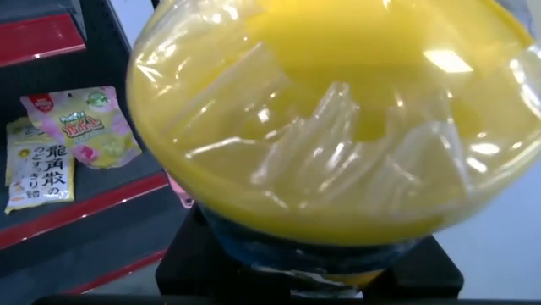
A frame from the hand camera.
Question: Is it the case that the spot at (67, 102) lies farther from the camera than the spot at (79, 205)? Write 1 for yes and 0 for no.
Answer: 0

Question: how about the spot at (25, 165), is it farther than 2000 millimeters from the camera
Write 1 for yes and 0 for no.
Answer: 0

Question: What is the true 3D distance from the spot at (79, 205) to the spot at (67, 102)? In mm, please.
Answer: 239 millimeters

